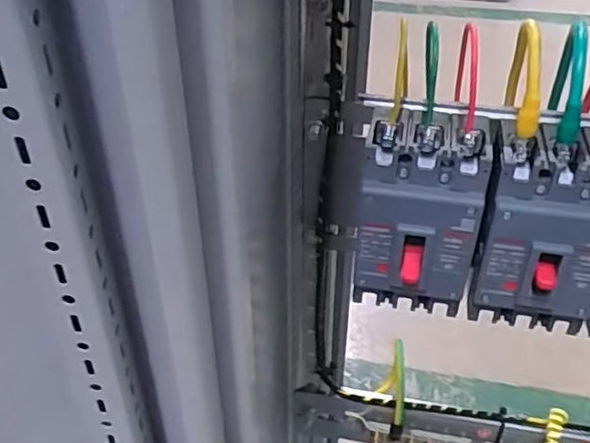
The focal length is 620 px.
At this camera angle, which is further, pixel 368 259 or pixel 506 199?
pixel 368 259

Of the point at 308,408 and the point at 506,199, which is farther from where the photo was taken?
the point at 308,408

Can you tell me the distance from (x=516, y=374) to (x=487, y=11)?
6.414 ft

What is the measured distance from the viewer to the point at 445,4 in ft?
8.704

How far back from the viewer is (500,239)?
380mm

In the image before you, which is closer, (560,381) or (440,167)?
(440,167)

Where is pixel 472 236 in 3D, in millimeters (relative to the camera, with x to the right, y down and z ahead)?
(110, 9, 386)

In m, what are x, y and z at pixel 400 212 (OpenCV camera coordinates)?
(0.065, -0.006, 0.385)

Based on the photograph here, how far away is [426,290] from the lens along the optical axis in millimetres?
412

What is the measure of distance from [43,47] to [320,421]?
0.522 meters

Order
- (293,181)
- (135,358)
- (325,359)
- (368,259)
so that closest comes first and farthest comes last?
1. (135,358)
2. (368,259)
3. (293,181)
4. (325,359)

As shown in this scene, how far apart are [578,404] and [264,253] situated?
94.2 cm

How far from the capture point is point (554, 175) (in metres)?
0.362

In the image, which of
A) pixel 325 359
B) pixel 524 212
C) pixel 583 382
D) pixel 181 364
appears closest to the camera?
pixel 181 364

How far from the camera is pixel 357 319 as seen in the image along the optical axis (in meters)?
1.297

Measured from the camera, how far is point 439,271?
1.327 feet

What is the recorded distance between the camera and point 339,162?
0.468 meters

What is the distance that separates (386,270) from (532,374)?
91.7 cm

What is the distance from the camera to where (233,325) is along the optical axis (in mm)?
270

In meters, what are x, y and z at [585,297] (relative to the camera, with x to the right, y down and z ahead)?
(0.184, 0.048, 0.394)

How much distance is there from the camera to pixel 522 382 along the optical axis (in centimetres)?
120.8

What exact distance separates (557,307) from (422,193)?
119 mm

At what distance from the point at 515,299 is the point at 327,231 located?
0.494 feet
